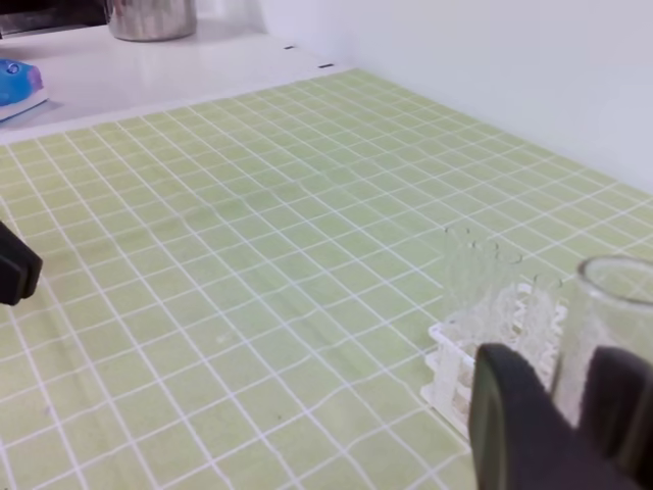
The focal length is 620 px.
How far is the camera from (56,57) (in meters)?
1.221

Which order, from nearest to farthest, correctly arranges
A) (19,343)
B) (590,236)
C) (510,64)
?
(19,343) → (590,236) → (510,64)

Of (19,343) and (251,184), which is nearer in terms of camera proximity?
(19,343)

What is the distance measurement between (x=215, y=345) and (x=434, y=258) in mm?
242

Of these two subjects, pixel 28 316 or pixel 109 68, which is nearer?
pixel 28 316

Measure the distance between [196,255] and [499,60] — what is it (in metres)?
0.527

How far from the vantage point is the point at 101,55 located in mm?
1232

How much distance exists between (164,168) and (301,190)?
180 millimetres

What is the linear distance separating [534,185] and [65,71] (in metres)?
0.863

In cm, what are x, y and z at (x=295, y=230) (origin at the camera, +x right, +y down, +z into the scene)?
(-2.1, -3.4, 66.0)

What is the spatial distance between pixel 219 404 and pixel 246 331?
0.086 meters

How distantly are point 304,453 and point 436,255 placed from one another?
0.281 m

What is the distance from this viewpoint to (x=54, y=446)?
41.9 cm

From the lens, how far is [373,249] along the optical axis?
633mm

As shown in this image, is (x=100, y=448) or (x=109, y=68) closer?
(x=100, y=448)

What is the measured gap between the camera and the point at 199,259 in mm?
609

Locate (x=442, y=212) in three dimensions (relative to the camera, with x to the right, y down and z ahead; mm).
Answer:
(143, -56, 701)

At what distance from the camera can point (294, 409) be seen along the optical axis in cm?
44.8

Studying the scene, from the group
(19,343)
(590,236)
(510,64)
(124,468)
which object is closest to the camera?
(124,468)

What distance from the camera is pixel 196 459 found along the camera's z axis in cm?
41.1

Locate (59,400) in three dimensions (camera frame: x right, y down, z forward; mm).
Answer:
(-184, 100, 450)

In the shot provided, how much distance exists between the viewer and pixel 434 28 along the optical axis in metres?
0.955

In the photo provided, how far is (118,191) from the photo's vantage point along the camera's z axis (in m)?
0.730
